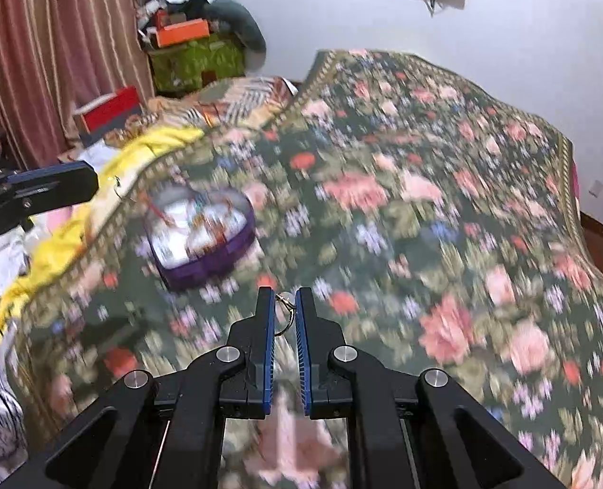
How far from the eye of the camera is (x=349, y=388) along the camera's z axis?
73 mm

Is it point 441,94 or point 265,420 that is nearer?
point 265,420

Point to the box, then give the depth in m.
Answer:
(203, 234), 0.240 m

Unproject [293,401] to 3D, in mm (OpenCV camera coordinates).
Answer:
(-4, 106, 178)

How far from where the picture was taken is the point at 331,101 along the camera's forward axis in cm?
57.1

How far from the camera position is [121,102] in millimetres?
936

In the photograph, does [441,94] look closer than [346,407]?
No

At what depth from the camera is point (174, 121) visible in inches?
30.89

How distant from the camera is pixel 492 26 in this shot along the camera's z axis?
0.845 metres

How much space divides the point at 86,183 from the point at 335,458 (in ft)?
0.694

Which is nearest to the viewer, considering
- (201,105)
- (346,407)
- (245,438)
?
(346,407)

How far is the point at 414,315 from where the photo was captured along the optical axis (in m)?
0.221

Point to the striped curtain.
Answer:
(27, 30)

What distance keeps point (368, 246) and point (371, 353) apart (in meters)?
0.091

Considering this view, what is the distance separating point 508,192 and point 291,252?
48.8 cm

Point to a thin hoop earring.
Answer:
(284, 315)

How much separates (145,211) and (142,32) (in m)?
1.710

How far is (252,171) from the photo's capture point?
13.13 inches

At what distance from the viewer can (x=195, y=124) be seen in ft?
2.647

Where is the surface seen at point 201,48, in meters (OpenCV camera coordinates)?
(-0.517, -1.044, 1.248)
